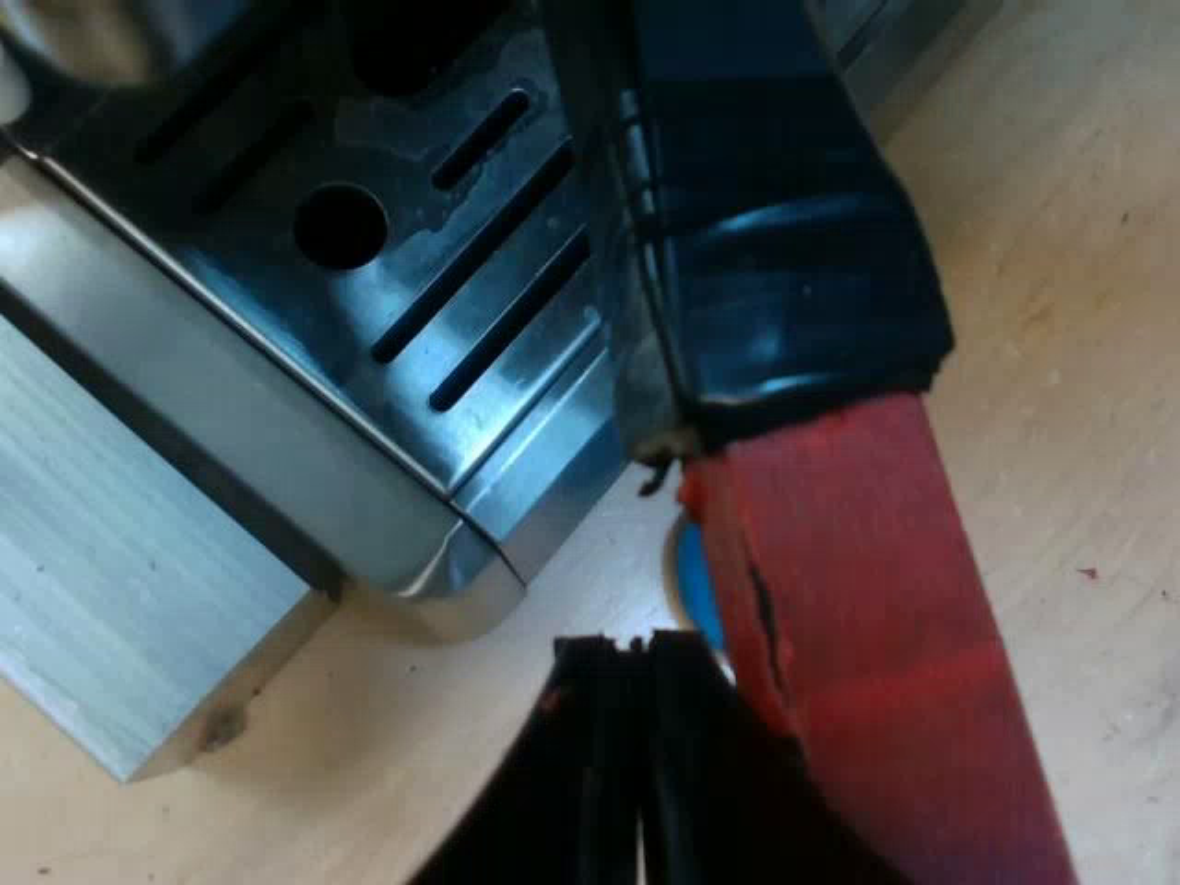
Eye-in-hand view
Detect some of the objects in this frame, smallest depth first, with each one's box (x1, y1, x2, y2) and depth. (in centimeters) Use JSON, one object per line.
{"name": "silver wooden block", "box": [0, 317, 330, 780], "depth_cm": 21.9}
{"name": "blue round object", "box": [675, 524, 725, 651], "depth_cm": 27.5}

